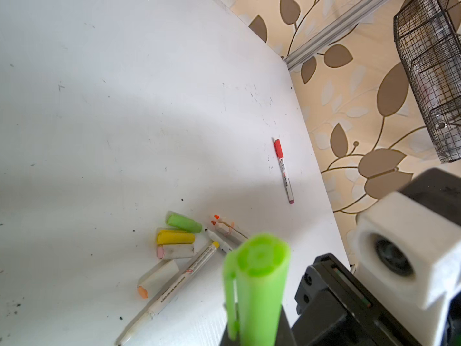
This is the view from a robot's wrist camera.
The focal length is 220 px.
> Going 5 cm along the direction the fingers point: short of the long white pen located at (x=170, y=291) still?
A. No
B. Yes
B. Yes
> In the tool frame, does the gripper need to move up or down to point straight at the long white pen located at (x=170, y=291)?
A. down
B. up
A. down
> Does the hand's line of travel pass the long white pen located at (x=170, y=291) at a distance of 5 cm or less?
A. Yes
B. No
B. No
